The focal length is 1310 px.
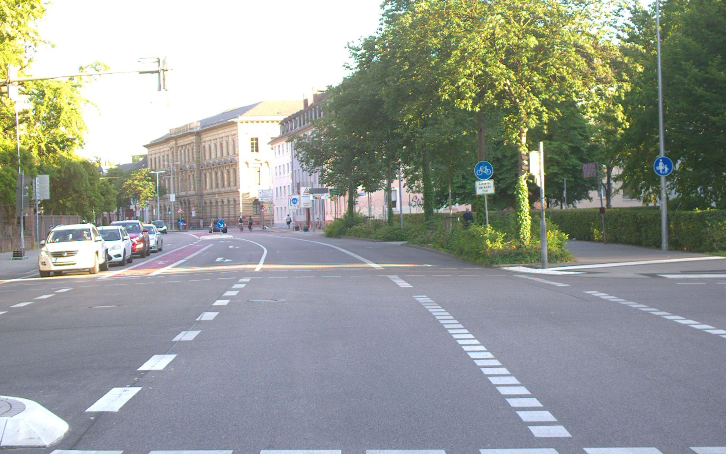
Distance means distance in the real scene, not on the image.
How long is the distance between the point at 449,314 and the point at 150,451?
37.0 feet

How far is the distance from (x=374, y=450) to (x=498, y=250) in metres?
30.9

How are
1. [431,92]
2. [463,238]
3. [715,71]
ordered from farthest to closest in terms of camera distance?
1. [463,238]
2. [431,92]
3. [715,71]

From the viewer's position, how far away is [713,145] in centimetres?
4293

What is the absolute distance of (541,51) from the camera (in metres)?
35.7

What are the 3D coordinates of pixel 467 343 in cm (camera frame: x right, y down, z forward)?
(122, 135, 1531)

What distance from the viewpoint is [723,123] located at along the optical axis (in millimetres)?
41396

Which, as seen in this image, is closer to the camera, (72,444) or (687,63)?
(72,444)

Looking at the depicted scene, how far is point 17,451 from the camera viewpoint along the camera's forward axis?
8655 mm

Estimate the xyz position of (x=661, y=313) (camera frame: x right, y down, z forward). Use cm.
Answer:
(431, 125, 1901)

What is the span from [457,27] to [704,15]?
800 cm

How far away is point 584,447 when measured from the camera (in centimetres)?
868

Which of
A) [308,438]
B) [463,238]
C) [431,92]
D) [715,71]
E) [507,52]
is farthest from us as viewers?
[463,238]

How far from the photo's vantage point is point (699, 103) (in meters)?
44.3

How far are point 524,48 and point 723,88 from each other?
691 cm

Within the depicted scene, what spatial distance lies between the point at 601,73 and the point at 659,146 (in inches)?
353

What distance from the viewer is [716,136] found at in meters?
40.6

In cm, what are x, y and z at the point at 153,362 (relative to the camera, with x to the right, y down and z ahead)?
(-219, 141, 1375)

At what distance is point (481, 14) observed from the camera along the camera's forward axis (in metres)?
35.7

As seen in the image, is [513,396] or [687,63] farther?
[687,63]

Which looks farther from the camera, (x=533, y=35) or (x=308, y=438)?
(x=533, y=35)

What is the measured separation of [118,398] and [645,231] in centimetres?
3658

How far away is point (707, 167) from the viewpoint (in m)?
47.3
